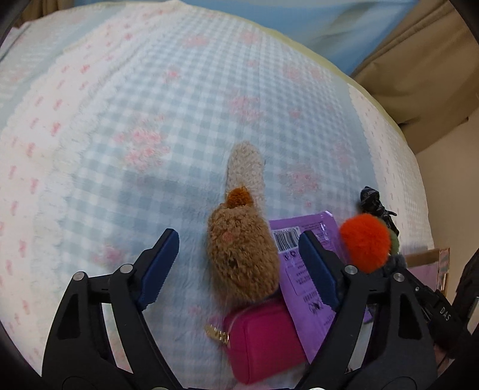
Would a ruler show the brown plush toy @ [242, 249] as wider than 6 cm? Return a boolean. false
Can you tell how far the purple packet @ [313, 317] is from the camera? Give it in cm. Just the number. 10.9
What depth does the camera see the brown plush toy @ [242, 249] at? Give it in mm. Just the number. 104
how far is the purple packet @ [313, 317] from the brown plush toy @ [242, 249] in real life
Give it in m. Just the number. 0.087
